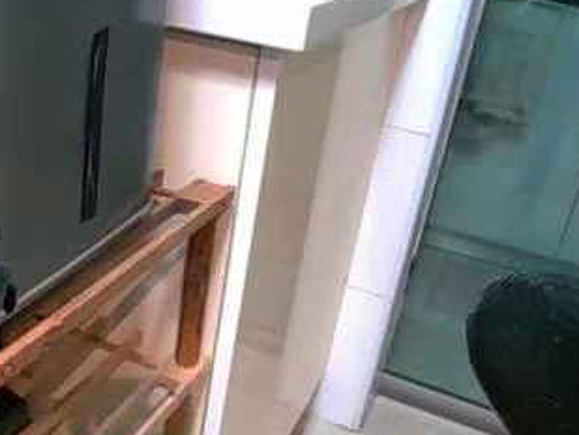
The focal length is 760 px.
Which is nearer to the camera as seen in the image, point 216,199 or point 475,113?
point 216,199

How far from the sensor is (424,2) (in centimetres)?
103.2

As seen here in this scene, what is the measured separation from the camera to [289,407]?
1038 mm

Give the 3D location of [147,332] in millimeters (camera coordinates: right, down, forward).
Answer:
(-134, 108, 695)

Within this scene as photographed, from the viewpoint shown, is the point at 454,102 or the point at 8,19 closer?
the point at 8,19

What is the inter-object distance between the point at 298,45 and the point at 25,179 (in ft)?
0.890

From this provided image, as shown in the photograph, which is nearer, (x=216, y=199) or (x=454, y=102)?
(x=216, y=199)

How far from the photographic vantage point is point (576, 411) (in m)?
0.084

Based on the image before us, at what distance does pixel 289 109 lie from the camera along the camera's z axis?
66.4 cm

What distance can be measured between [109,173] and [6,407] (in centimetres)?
18.9

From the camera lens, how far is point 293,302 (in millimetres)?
897

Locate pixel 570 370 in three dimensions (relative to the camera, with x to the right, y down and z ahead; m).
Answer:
(0.029, 0.016, 0.085)

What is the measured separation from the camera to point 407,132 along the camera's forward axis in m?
1.090

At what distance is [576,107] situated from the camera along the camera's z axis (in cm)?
120.6

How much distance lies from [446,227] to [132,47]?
96.6 cm

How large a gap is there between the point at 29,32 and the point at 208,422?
0.514 metres

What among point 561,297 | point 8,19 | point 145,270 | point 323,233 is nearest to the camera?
point 561,297

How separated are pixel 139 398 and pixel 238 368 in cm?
13.6

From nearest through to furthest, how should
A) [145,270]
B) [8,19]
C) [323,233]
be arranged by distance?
[8,19] → [145,270] → [323,233]

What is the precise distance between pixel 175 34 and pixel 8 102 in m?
0.287

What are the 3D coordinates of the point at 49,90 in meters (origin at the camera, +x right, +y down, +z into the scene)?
(-0.124, -0.065, 0.377)

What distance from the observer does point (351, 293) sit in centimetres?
119.3

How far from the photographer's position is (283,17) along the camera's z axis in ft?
1.886
